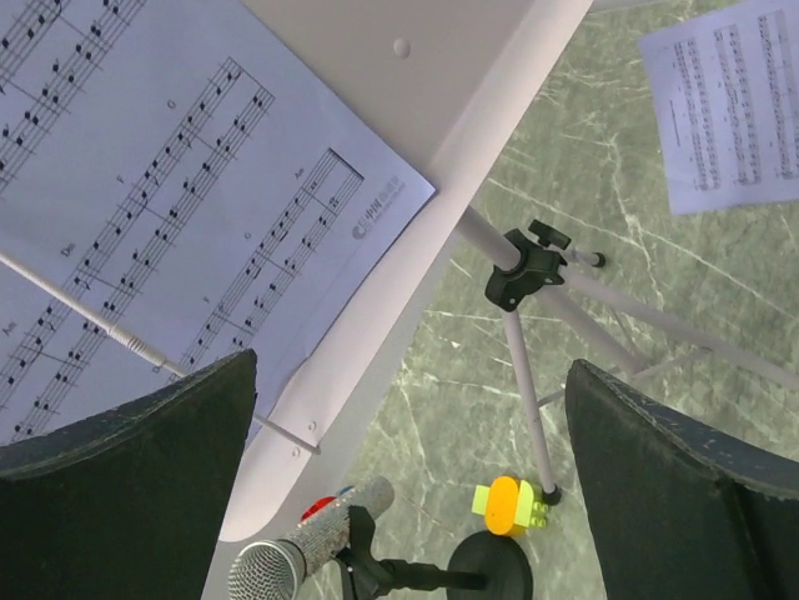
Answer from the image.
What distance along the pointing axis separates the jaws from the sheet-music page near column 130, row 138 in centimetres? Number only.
8.3

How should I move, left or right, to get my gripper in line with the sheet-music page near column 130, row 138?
left

